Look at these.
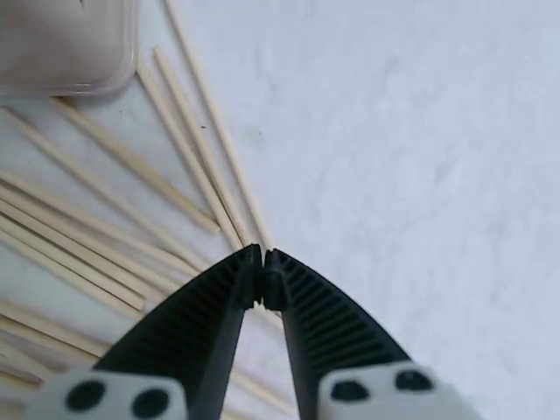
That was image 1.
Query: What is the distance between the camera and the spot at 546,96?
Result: 19.4 cm
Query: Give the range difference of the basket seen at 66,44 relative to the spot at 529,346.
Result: -6.1 cm
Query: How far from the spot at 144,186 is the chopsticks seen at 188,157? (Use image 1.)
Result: 2.6 cm
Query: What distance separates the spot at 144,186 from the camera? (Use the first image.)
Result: 19.5 cm
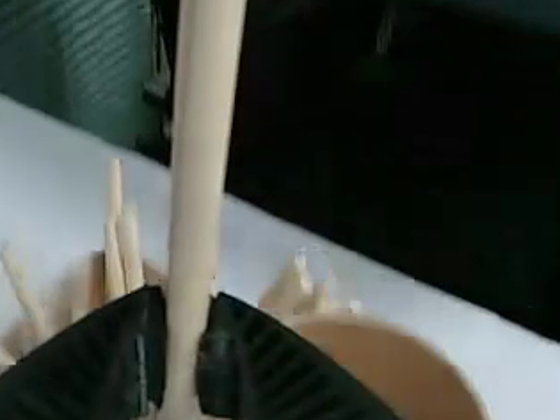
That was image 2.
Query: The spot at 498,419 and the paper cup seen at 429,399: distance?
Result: 19.7 cm
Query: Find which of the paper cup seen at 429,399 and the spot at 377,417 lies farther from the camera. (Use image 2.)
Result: The paper cup seen at 429,399
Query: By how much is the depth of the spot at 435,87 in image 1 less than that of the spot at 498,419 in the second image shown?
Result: 22.5 cm
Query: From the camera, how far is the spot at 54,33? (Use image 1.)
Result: 13.0 cm
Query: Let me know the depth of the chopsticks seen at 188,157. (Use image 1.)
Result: 19.3 cm
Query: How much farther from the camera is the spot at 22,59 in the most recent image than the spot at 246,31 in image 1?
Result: 85.6 cm
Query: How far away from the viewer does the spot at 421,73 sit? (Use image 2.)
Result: 57.2 cm
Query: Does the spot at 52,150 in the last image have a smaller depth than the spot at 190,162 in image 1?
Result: No
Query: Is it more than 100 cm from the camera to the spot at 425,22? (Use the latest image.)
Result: No
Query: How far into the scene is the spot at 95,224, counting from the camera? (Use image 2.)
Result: 49.4 cm
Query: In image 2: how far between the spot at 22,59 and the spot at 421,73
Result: 65.9 cm
